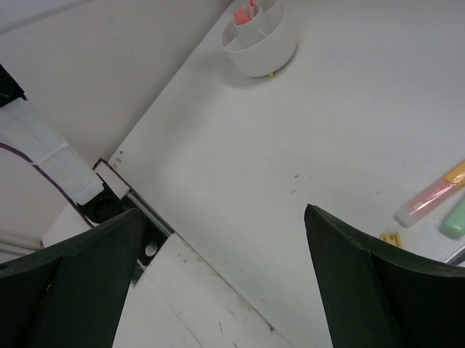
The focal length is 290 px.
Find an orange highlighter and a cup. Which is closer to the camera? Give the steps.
Orange highlighter: pixel (429, 196), depth ≈ 36.3 cm
Cup: pixel (261, 40), depth ≈ 56.8 cm
Compare the depths: 36.3 < 56.8
Closer: orange highlighter
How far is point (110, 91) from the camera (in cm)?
76.4
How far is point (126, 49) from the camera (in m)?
0.749
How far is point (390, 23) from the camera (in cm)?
52.6
